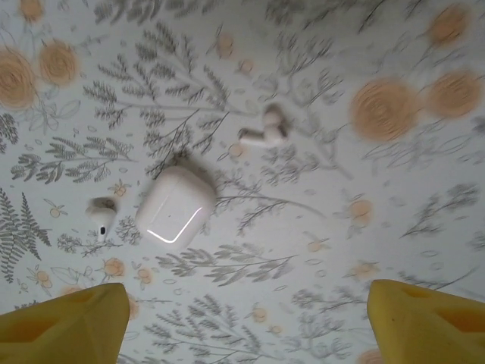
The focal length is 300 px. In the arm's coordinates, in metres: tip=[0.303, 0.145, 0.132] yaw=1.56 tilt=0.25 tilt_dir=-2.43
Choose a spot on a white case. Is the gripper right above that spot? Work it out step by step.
White case: at (174, 205)
Where the gripper would land: (274, 190)
Gap right in the image ≈ -0.067 m
Gap up in the image ≈ -0.007 m
Image right, in the arm's axes = (cos(yaw), sin(yaw)) = (cos(1.56), sin(1.56)) = (0.011, 1.000)
Image up, in the arm's axes = (-sin(yaw), cos(yaw)) = (-1.000, 0.011)
Move = gap right × image right + gap up × image up = -0.067 × (0.011, 1.000) + (-0.007) × (-1.000, 0.011) = (0.006, -0.067) m
New position = tip + move = (0.303, 0.145) + (0.006, -0.067) = (0.309, 0.078) m
Length of the move = √(0.006² + (-0.067)²) = 0.067 m
Lined up (within 0.02 m)? 0.067 ≥ 0.02, so no
